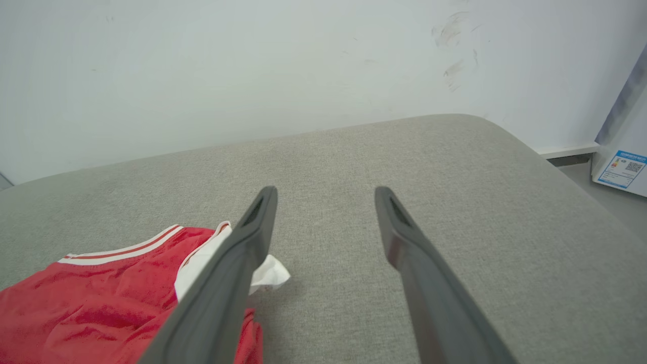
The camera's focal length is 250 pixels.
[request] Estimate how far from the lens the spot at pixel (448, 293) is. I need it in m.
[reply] That's 0.065 m.
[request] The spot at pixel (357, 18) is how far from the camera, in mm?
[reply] Depth: 538 mm.
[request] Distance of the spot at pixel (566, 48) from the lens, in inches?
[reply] 22.9 in.
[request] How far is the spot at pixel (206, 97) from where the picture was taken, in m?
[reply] It's 0.624 m away.
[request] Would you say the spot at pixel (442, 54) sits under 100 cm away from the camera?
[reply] yes
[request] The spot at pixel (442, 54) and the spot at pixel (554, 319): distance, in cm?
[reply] My estimate is 58.0 cm.
